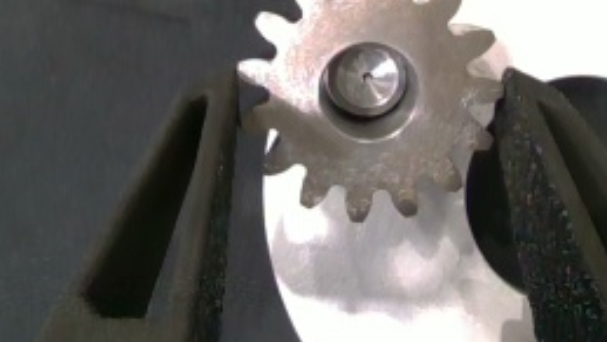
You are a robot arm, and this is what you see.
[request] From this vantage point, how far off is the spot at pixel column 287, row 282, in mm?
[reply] 170 mm
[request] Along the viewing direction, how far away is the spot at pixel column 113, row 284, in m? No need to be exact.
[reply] 0.08 m
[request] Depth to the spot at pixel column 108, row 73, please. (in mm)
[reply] 172 mm
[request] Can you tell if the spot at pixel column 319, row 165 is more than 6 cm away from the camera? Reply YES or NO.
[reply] YES
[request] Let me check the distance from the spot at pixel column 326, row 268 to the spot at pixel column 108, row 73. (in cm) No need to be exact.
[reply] 7 cm
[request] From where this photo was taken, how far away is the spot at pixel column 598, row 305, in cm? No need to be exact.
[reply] 8 cm
